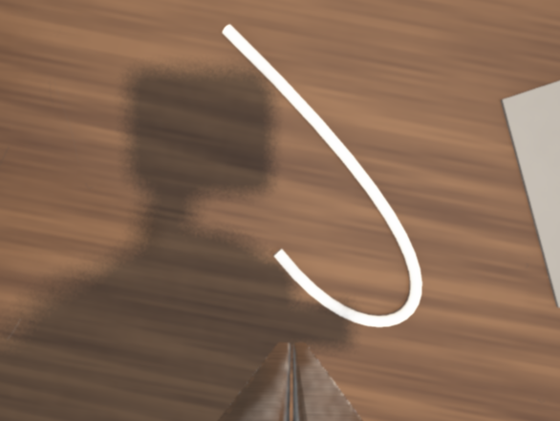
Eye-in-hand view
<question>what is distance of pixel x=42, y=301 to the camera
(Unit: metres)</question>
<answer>Approximately 0.233 metres</answer>
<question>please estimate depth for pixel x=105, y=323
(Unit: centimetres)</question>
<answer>Approximately 23.4 centimetres</answer>
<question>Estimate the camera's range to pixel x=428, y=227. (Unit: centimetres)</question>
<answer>Approximately 22.7 centimetres</answer>
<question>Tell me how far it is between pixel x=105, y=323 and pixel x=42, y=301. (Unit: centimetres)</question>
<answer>Approximately 3.3 centimetres</answer>
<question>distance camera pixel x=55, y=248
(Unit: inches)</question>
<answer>Approximately 9.1 inches</answer>
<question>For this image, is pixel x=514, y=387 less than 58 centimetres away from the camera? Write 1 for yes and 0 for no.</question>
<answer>1</answer>
